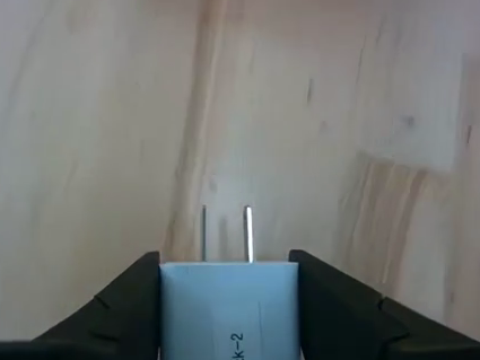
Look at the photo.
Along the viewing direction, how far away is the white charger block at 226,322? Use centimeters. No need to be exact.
9
